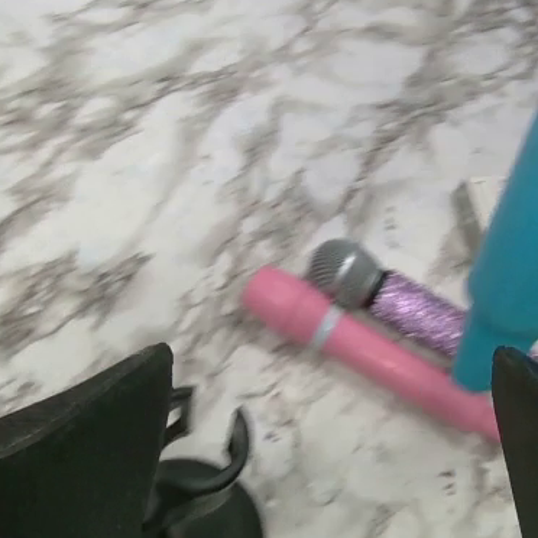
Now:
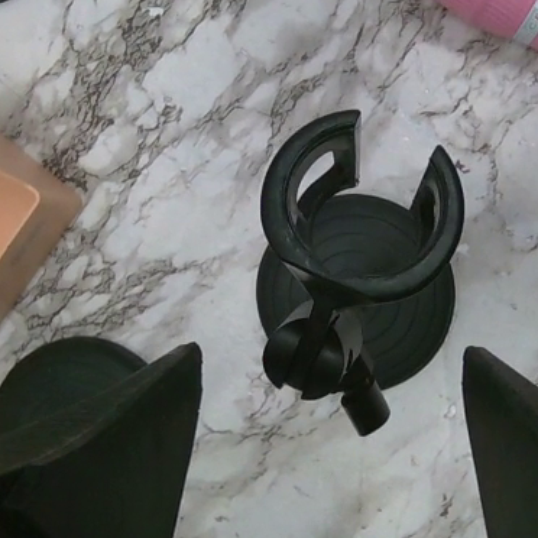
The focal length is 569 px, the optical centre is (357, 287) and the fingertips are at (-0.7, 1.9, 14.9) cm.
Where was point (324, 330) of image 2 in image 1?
[159, 529]
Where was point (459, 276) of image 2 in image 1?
[269, 529]
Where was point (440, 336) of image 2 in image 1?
out of view
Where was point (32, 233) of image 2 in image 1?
out of view
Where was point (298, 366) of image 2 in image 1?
out of view
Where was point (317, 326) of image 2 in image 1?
[155, 525]
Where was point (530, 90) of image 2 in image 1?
[322, 381]
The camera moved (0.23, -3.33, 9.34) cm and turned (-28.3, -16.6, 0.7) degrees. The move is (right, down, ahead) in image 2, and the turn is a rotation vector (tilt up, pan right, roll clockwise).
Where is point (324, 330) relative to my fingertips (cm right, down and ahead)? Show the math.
Match in image 1: (159, 529)
Lens distortion: small
Without the rotation = (159, 529) rotated by (28.3, 16.6, -0.7) degrees = (343, 230)
Parallax in y = 230 - 330 = -100 px
Pixels from centre = 230 - 287 = -57 px
Depth = (focal length * move down - pixels from centre * move ahead) / parallax = (569 * (-3.33) - (-57) * 9.34) / (-100) = (-1894.77 - (-532.38)) / (-100) = -1362.39 / (-100) = 13.6 cm
Right of the camera = (x - centre x) * depth / focal length = (324 - 357) * 13.6 / 569 = -0.8 cm
Down from the camera = (y - centre y) * depth / focal length = (330 - 287) * 13.6 / 569 = 1.0 cm
Offset = (right, down, depth) - fingertips = (-0.8, 1.0, 13.6) - (-0.7, 1.9, 14.9) = (-0.1, -0.9, -1.3) cm
If I closed now, would that point be between the fingertips? maybe
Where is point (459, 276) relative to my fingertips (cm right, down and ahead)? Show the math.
Match in image 1: (269, 529)
Lens distortion: small
Without the rotation = (269, 529) rotated by (28.3, 16.6, -0.7) degrees = (440, 233)
Parallax in y = 233 - 276 = -43 px
Pixels from centre = 233 - 287 = -54 px
Depth = (focal length * move down - pixels from centre * move ahead) / parallax = (569 * (-3.33) - (-54) * 9.34) / (-43) = (-1894.77 - (-504.36)) / (-43) = -1390.41 / (-43) = 32.3 cm
Right of the camera = (x - centre x) * depth / focal length = (459 - 357) * 32.3 / 569 = 5.8 cm
Down from the camera = (y - centre y) * depth / focal length = (276 - 287) * 32.3 / 569 = -0.6 cm
Offset = (right, down, depth) - fingertips = (5.8, -0.6, 32.3) - (-0.7, 1.9, 14.9) = (6.5, -2.5, 17.4) cm
If I closed now, would that point be between the fingertips? no
